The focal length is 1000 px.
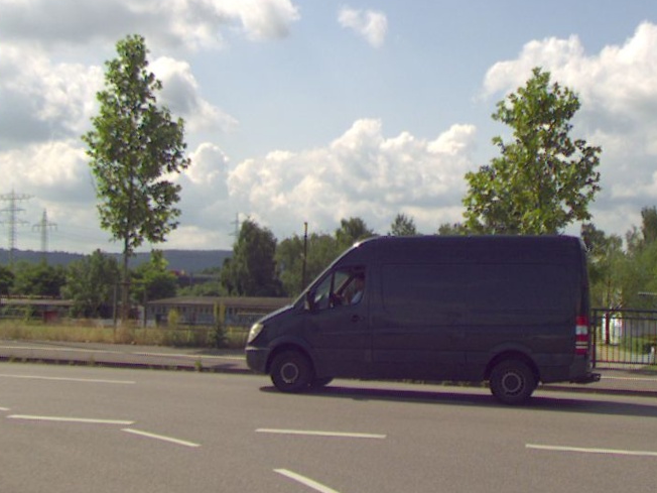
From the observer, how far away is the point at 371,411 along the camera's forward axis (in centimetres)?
1361

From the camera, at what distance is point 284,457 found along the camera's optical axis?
363 inches

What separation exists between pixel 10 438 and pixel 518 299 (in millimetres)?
8458

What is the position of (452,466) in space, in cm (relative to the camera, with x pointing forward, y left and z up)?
(905, -114, -194)

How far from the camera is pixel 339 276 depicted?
54.2 ft

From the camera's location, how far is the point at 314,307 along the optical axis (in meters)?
16.5

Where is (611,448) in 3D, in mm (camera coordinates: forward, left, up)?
(10623, -3027, -2085)

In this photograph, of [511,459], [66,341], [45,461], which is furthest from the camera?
[66,341]

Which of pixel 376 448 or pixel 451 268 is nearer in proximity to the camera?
pixel 376 448

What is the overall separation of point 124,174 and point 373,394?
12878 mm

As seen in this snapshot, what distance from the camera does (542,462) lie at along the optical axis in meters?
9.47

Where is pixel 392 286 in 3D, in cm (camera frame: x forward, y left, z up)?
(1619, -104, -64)

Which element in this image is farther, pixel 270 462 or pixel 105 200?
pixel 105 200

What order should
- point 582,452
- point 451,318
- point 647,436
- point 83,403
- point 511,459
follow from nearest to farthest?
point 511,459 < point 582,452 < point 647,436 < point 83,403 < point 451,318

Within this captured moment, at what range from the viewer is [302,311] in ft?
54.2

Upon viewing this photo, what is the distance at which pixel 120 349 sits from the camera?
23.8 m

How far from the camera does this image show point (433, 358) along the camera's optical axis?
15.9m

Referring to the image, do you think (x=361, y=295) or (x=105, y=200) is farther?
(x=105, y=200)

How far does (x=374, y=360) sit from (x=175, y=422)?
5229mm

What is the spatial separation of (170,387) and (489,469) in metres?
8.37

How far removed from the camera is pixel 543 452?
33.1 feet

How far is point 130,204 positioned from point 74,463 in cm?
1912

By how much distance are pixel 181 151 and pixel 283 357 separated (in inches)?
432
